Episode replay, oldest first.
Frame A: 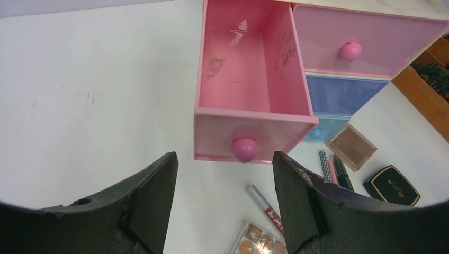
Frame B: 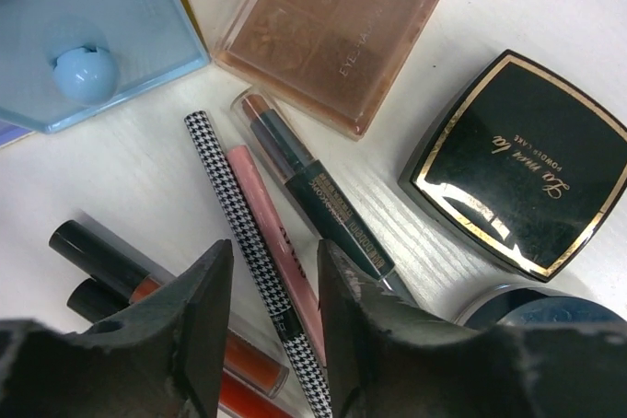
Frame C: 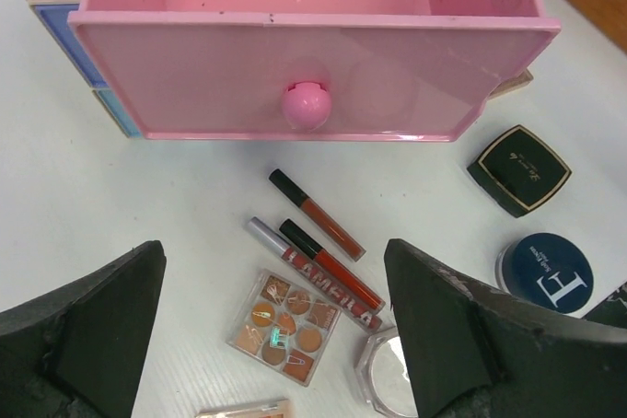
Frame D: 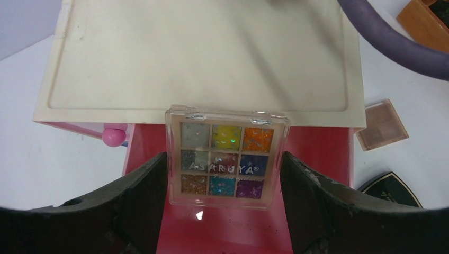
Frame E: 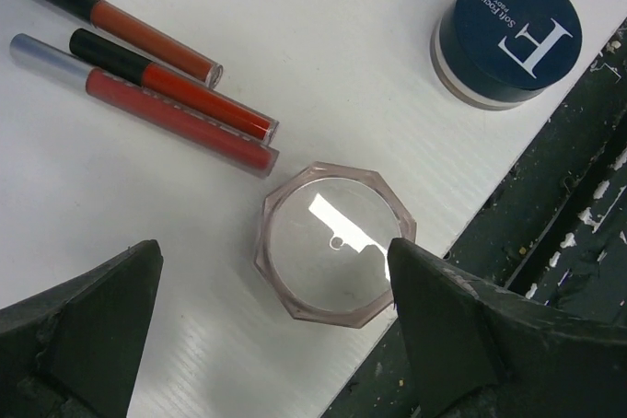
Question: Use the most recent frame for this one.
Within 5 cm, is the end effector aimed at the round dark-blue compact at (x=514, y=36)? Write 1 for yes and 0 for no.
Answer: 0

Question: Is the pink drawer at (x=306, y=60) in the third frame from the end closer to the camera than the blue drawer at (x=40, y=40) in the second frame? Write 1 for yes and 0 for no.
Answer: 0

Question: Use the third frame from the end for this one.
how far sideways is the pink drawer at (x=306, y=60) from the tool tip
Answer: 1.1 cm right

